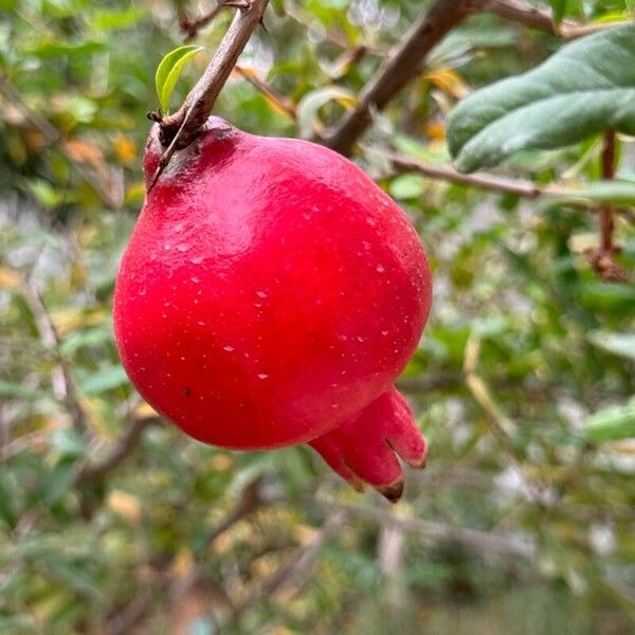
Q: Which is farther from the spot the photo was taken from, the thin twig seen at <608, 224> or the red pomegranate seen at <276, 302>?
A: the thin twig
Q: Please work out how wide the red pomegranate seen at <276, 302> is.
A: 6.6 cm
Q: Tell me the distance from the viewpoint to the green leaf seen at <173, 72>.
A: 24.7 cm
